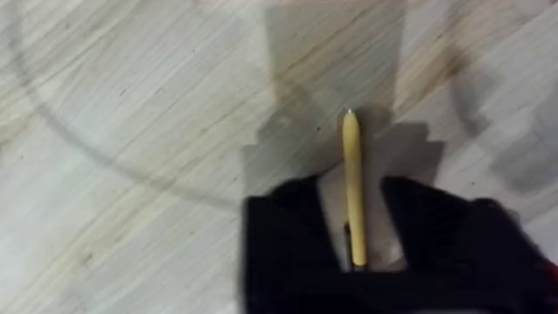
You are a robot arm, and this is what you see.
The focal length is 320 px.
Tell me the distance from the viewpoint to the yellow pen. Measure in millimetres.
Estimated at 185 mm.

